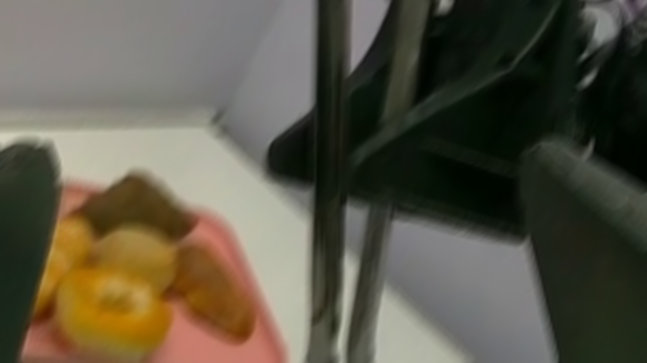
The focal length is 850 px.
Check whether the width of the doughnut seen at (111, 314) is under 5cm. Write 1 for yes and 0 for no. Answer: 0
